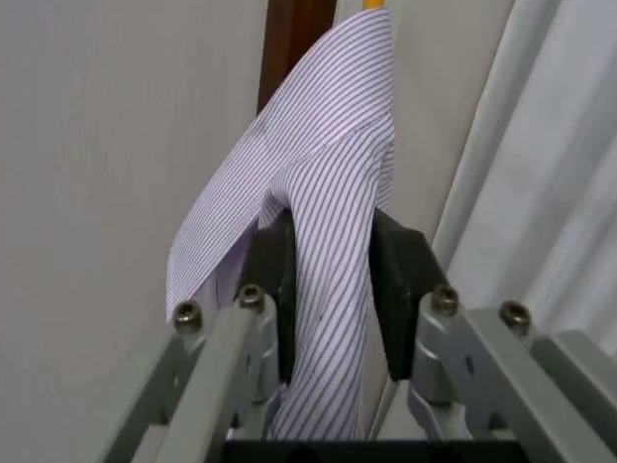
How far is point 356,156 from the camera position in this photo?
0.124m

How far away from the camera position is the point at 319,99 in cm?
13.2

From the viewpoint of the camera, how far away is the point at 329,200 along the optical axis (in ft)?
0.391

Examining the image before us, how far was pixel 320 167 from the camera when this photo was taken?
12.4 cm

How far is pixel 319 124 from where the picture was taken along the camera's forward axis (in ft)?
0.428

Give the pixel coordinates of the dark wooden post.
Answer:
[299, 34]

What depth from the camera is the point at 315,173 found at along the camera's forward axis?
0.123m
